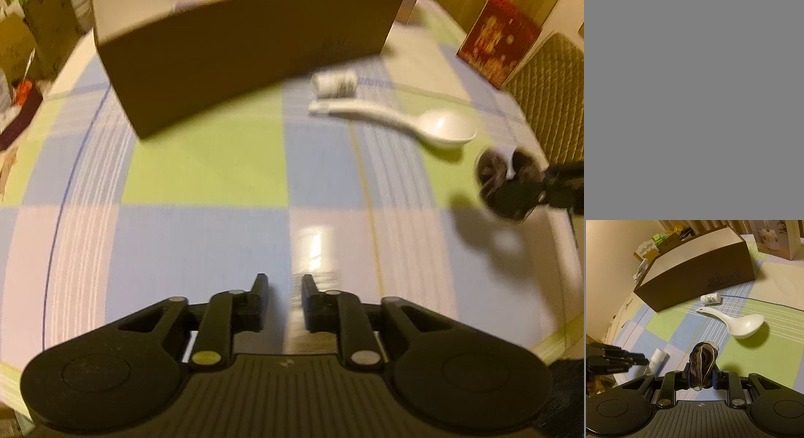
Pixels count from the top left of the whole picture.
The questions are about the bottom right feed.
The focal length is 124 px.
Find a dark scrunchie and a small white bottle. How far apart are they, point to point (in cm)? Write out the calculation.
Dark scrunchie: at (703, 367), depth ~ 11.7 cm
Small white bottle: at (710, 298), depth ~ 29.3 cm
Offset across the image ~ 12.3 cm
Depth offset = 29.3 - 11.7 = 17.6 cm
Straight-line distance = sqrt(offset across the image**2 + depth offset**2) = sqrt(12.3**2 + 17.6**2) = 21.5 cm
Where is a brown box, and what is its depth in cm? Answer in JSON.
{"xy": [695, 275], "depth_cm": 28.7}
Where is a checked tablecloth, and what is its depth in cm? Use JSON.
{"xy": [777, 354], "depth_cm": 18.5}
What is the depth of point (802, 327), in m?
0.177
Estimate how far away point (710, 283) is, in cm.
30.7
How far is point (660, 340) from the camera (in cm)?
33.6
